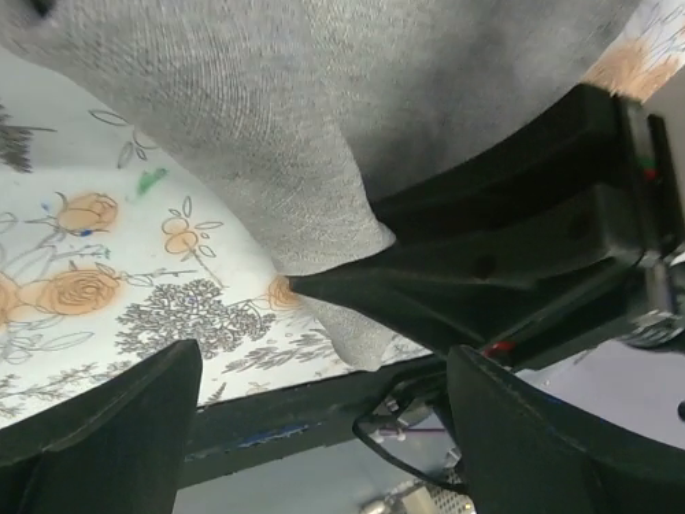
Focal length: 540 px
How distant is the soft grey cloth napkin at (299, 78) from the gripper fingertips, in cm? Tell me briefly.
Around 7.2 centimeters to the soft grey cloth napkin.

